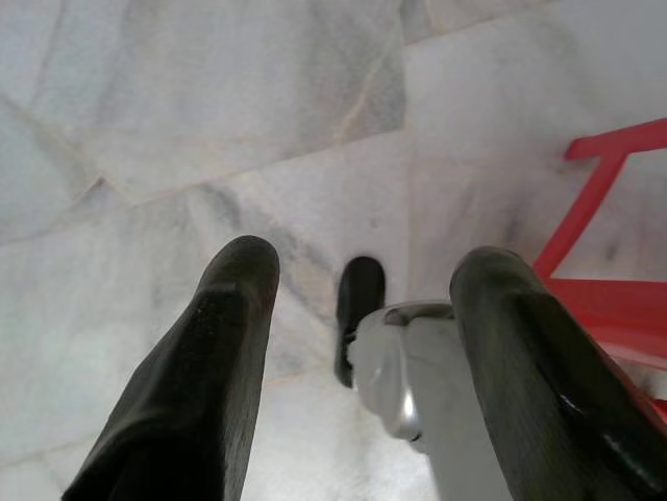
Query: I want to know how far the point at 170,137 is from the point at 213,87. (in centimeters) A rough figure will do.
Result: ~10cm
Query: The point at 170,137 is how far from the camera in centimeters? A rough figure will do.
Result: ~65cm
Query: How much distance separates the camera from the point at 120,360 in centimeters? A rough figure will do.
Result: ~66cm
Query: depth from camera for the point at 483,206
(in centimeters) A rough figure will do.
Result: ~66cm
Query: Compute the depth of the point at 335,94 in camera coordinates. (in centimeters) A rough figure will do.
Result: ~65cm
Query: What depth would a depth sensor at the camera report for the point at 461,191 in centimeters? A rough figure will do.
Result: ~66cm
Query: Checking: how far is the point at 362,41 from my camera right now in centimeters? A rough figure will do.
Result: ~66cm
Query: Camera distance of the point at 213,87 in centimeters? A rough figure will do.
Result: ~65cm
